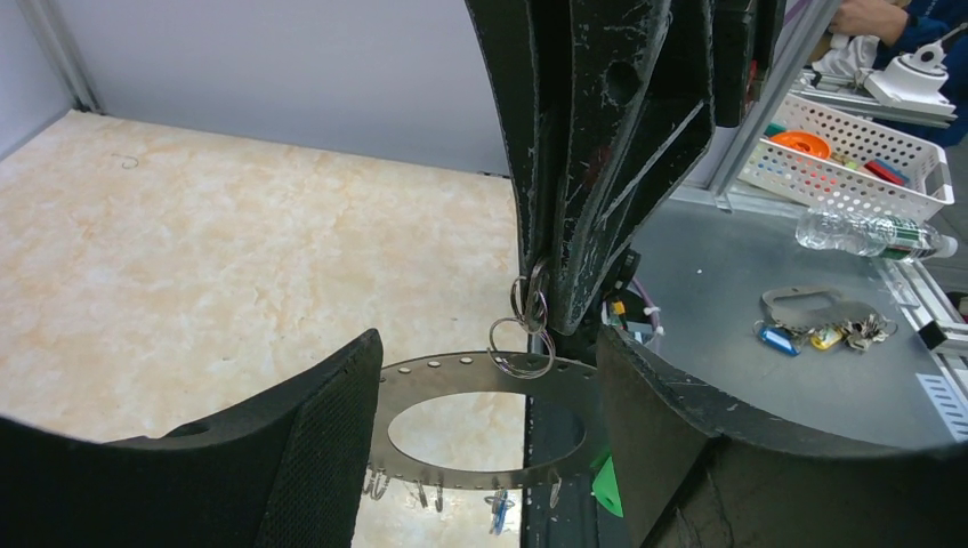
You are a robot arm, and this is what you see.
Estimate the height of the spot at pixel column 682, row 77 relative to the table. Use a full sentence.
Measured up from the table, the spot at pixel column 682, row 77 is at 39.2 cm.

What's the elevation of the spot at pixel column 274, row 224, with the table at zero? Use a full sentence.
Measured up from the table, the spot at pixel column 274, row 224 is at 0.0 cm.

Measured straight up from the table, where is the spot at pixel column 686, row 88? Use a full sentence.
Relative to the table, the height of the spot at pixel column 686, row 88 is 38.9 cm.

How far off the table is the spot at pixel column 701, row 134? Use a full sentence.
Measured up from the table, the spot at pixel column 701, row 134 is at 37.3 cm.

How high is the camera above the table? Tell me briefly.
The camera is 44.3 cm above the table.

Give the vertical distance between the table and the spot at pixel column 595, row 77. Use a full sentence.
Relative to the table, the height of the spot at pixel column 595, row 77 is 39.8 cm.

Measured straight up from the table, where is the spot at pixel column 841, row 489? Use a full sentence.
Relative to the table, the height of the spot at pixel column 841, row 489 is 40.2 cm.

